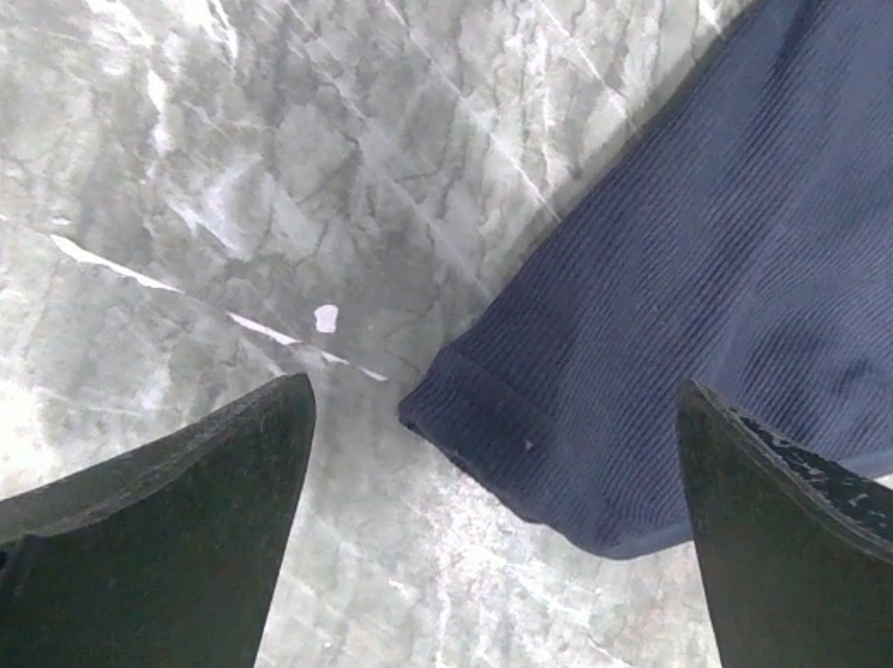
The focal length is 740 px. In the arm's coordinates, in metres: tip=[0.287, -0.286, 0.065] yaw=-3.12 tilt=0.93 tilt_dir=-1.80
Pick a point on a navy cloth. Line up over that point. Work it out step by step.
Navy cloth: pixel (815, 257)
Spot straight below the gripper: (445, 376)
Gap right in the picture ≈ 0.109 m
Gap up in the picture ≈ 0.034 m
Picture right, in the arm's axes = (cos(yaw), sin(yaw)) = (cos(-3.12), sin(-3.12)) = (-1.000, -0.022)
Picture up, in the arm's axes = (-sin(yaw), cos(yaw)) = (0.022, -1.000)
Move = gap right × picture right + gap up × picture up = 0.109 × (-1.000, -0.022) + 0.034 × (0.022, -1.000) = (-0.108, -0.036) m
Target = tip + move = (0.287, -0.286) + (-0.108, -0.036) = (0.179, -0.322) m
Distance to move = √((-0.108)² + (-0.036)²) = 0.114 m
Lined up to begin with (within 0.02 m)? 0.114 ≥ 0.02, so no
